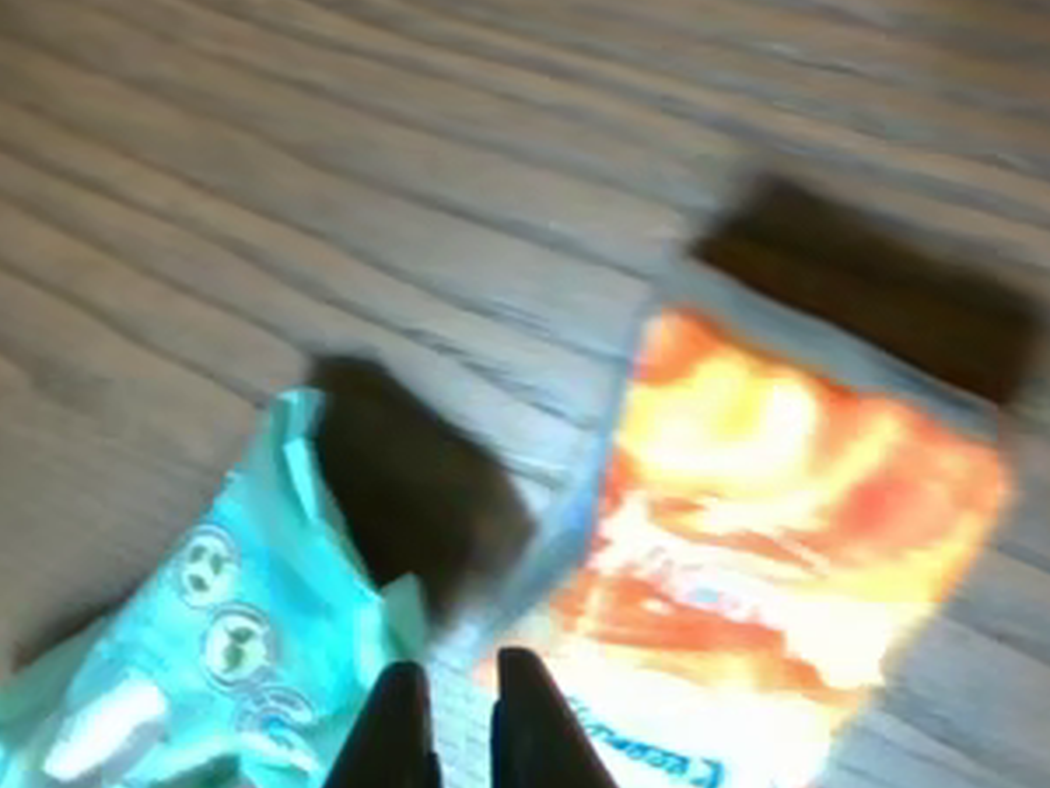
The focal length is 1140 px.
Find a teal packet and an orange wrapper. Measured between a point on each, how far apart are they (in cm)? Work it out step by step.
Teal packet: pixel (201, 698), depth ≈ 18.5 cm
Orange wrapper: pixel (792, 509), depth ≈ 15.1 cm
Difference in the image plane ≈ 9.3 cm
Depth difference = 18.5 − 15.1 = 3.4 cm
Total distance = √(difference in the image plane² + depth difference²) = √(9.3² + 3.4²) = 9.9 cm
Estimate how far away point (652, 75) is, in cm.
17.3
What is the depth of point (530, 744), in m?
0.075
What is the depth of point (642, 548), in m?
0.157
